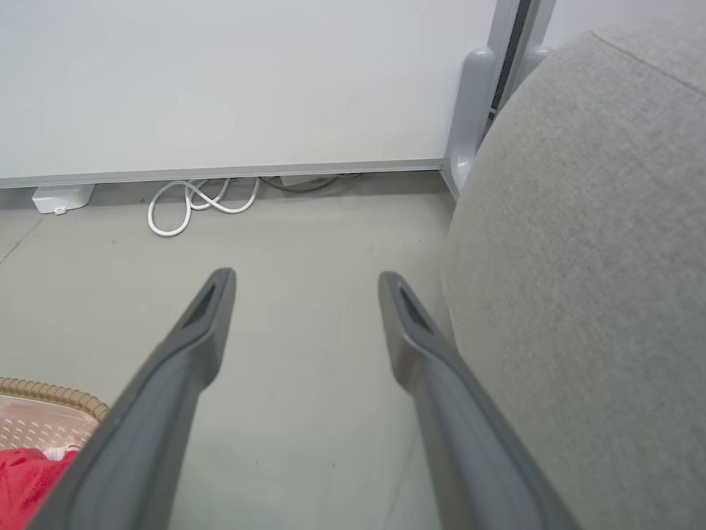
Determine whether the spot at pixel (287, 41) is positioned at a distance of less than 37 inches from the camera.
yes
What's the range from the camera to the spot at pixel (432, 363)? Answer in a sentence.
The image puts the spot at pixel (432, 363) at a depth of 3.0 inches.
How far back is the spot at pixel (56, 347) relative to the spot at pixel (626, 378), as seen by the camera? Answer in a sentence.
Behind the spot at pixel (626, 378), at a greater camera distance, sits the spot at pixel (56, 347), by 11.1 inches.
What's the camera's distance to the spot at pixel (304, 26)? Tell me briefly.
The depth of the spot at pixel (304, 26) is 17.6 inches.
